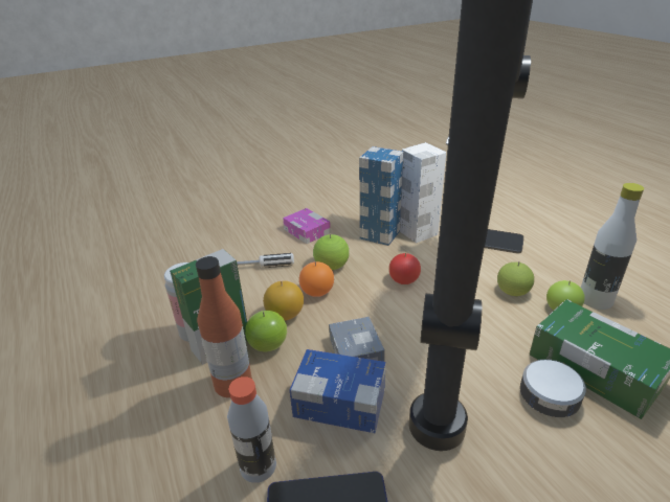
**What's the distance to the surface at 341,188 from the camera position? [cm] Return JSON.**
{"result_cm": 132.7}

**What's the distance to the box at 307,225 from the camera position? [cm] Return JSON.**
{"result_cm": 110.3}

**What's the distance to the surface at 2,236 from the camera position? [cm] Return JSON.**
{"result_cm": 117.2}

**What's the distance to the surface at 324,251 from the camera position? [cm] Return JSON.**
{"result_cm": 97.0}

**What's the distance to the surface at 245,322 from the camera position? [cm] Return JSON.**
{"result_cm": 82.1}

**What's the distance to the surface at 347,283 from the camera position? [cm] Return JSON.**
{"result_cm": 97.1}

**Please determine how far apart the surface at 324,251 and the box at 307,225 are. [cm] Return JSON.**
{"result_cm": 15.1}

